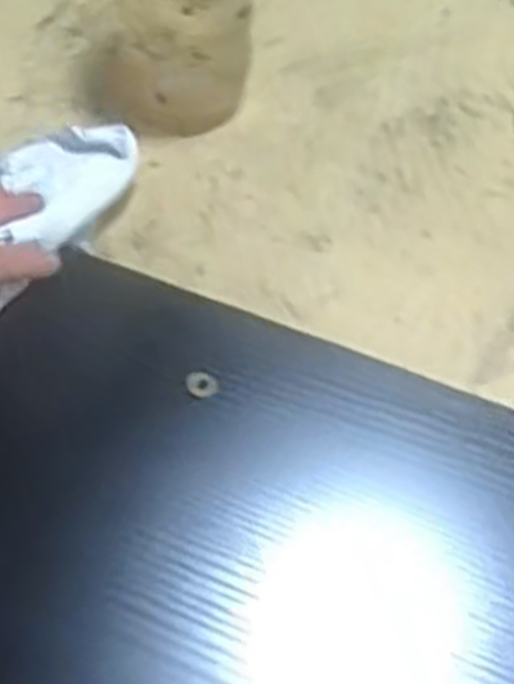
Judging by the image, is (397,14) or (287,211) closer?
(287,211)

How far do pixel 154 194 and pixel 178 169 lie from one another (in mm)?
24

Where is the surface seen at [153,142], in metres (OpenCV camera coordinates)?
(-0.057, -0.109, 0.575)

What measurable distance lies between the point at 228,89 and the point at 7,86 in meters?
0.131

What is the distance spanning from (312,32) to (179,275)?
191 mm

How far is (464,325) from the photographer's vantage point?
52.2cm

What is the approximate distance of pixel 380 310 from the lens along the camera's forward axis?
525 mm

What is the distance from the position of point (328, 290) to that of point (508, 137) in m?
0.143

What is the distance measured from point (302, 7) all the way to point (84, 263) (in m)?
0.225

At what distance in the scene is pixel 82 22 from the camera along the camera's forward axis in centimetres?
62.1

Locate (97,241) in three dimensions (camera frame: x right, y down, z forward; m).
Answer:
(-0.082, -0.051, 0.543)

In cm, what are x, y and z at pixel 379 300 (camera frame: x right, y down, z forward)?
(6.0, -2.1, 52.8)

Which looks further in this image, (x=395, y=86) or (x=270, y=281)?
(x=395, y=86)

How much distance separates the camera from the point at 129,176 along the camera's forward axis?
1.765 feet

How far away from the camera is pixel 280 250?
54.1 centimetres

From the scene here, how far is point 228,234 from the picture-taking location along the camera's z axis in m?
0.545

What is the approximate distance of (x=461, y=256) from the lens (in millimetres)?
541

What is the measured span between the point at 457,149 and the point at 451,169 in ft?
0.050

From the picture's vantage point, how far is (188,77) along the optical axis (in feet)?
1.855

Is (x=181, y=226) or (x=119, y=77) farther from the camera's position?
(x=119, y=77)

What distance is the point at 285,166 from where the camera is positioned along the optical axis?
563 millimetres
